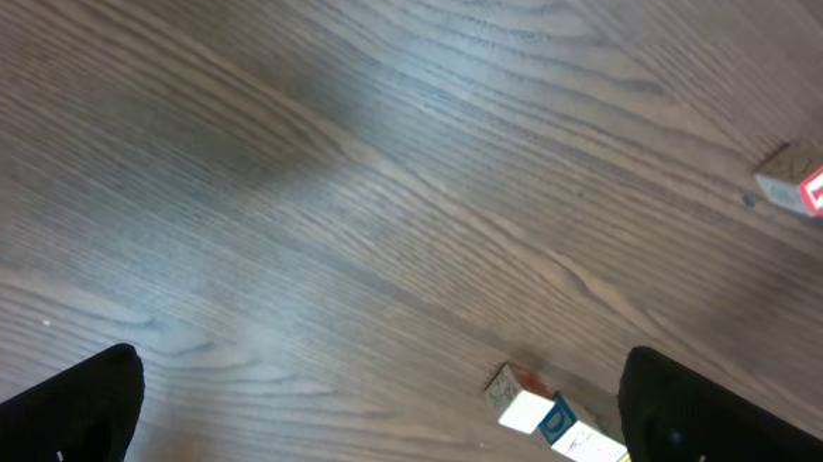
Counting only the direction the gripper points, the red-lettered cube located at (794, 186) is ahead of the jaw tips by 18.8 centimeters.
Taken left-right from the claw, the red-lettered cube located at (794, 186) is located 26.0 centimeters to the right.
